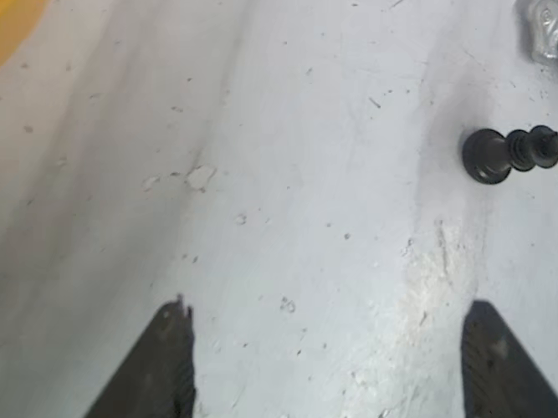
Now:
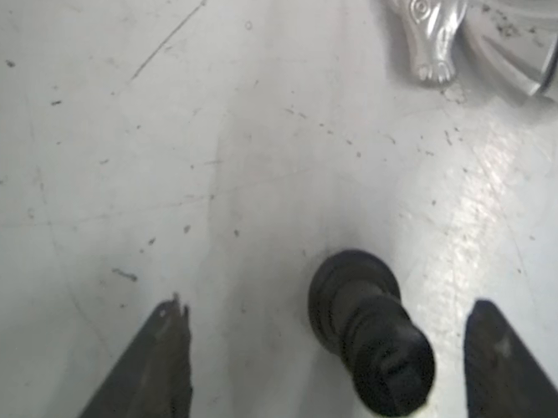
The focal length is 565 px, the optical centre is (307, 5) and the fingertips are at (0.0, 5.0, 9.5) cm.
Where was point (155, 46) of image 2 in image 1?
out of view
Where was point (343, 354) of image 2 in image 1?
[479, 180]
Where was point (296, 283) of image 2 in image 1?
[456, 139]
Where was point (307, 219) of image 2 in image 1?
[466, 109]
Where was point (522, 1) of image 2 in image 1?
out of view
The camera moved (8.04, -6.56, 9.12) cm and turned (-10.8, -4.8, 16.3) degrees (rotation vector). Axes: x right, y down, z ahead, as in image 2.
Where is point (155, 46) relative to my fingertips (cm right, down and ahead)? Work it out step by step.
Same point in image 1: out of view, so can't triangulate
Depth ≈ 12.1 cm
Right of the camera = (x - centre x) * depth / focal length = (155 - 307) * 12.1 / 565 = -3.3 cm
Down from the camera = (y - centre y) * depth / focal length = (46 - 5) * 12.1 / 565 = 0.9 cm
Offset = (right, down, depth) - fingertips = (-3.3, 0.9, 12.1) - (0.0, 5.0, 9.5) = (-3.3, -4.1, 2.6) cm
Between the fingers? no
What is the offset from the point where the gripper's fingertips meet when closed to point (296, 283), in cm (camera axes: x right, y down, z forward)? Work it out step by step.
Same point in image 1: (456, 139)
Lens distortion: small
Corrected for the turn = (456, 139) rotated by (10.8, 4.8, -16.3) degrees = (521, -20)
Parallax in y = -20 - 283 = -303 px
Pixels from centre = -20 - 5 = -25 px
Depth = (focal length * move down - pixels from centre * move ahead) / parallax = (565 * (-6.56) - (-25) * 9.12) / (-303) = (-3706.4 - (-228)) / (-303) = -3478.4 / (-303) = 11.5 cm
Right of the camera ≈ -0.2 cm
Down from the camera ≈ 5.3 cm
Offset = (right, down, depth) - fingertips = (-0.2, 5.3, 11.5) - (0.0, 5.0, 9.5) = (-0.2, 0.3, 2.0) cm
Between the fingers? no
